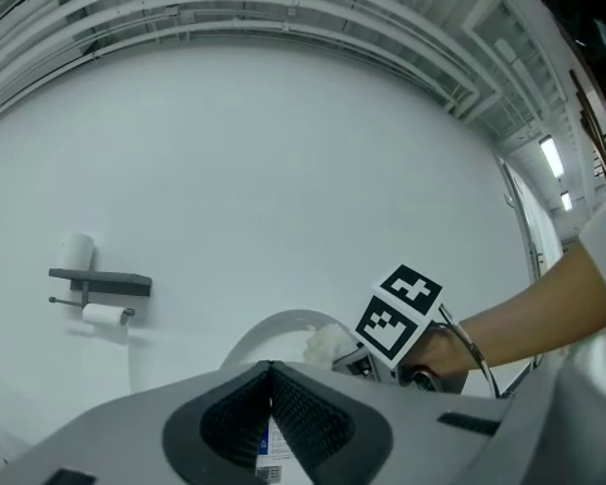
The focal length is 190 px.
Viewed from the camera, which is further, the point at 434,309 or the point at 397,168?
the point at 397,168

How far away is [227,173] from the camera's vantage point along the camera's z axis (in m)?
0.545

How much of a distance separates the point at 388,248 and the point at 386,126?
676 millimetres

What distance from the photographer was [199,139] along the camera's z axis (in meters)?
0.560

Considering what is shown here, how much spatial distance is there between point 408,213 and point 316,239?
1.409 ft

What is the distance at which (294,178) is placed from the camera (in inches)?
24.02

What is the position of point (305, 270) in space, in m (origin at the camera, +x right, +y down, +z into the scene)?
(0.008, 0.076, 0.521)

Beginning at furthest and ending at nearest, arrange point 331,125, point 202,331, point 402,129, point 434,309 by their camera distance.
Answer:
point 402,129
point 331,125
point 202,331
point 434,309

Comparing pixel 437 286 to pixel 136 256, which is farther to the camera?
pixel 136 256

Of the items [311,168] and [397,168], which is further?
[397,168]

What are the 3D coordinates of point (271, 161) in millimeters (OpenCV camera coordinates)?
(-96, -267, 607)

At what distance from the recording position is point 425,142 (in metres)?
0.992

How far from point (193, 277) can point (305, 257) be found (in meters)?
0.307

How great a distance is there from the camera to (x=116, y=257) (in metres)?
0.365

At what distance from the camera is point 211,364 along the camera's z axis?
36.4cm

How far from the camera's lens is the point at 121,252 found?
375 millimetres

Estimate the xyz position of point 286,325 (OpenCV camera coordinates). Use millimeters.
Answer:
(-27, 153, 328)

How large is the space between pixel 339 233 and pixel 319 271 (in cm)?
14.1

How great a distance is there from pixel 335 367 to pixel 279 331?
0.120 m

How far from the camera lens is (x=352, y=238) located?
23.76 inches

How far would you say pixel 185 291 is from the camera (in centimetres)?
40.3

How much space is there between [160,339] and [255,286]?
28.3cm

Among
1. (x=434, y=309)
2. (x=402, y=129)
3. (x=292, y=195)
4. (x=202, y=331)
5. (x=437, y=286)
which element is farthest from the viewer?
(x=402, y=129)
